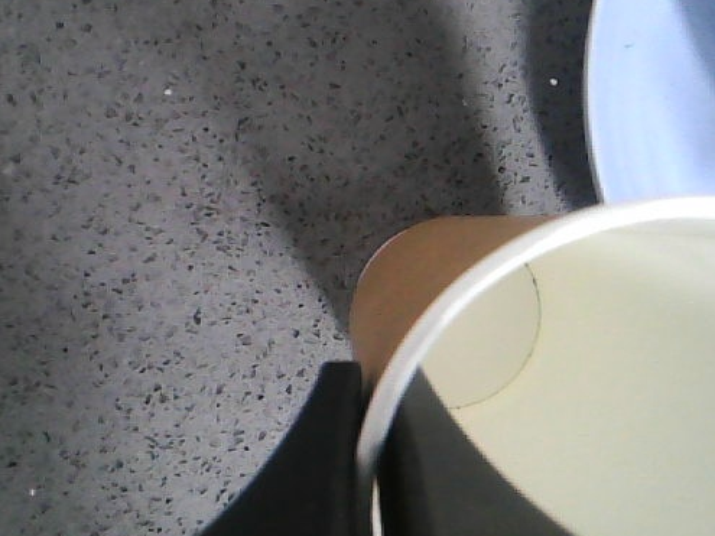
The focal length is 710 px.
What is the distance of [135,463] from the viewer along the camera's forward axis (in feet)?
0.706

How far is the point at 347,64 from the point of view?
8.43 inches

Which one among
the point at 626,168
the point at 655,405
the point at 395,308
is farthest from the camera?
the point at 626,168

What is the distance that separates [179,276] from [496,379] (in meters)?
0.097

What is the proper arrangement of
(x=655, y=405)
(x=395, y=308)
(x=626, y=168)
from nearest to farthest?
(x=395, y=308) → (x=655, y=405) → (x=626, y=168)

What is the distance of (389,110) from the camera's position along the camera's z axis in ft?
0.708

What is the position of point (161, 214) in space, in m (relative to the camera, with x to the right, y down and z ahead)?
(-0.058, -0.016, 0.211)

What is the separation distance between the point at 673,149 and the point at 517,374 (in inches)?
3.30

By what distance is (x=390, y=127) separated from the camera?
216mm

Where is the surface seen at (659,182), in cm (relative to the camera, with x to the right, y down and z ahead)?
(8.9, -2.5, 20.9)

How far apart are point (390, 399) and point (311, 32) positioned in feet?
0.481

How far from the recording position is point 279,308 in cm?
21.7

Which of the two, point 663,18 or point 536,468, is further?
point 663,18

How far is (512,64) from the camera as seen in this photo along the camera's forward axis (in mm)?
217

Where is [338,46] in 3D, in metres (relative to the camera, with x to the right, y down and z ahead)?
(-0.006, -0.068, 0.213)

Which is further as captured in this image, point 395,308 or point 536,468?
point 536,468

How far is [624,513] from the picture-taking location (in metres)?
0.140

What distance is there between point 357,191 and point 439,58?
0.159 ft

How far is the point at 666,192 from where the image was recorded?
0.697ft

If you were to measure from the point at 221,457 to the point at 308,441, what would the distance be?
5.45 inches

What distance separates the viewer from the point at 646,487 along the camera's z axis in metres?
0.140

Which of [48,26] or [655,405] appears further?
[48,26]

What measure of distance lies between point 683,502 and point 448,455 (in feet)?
0.234
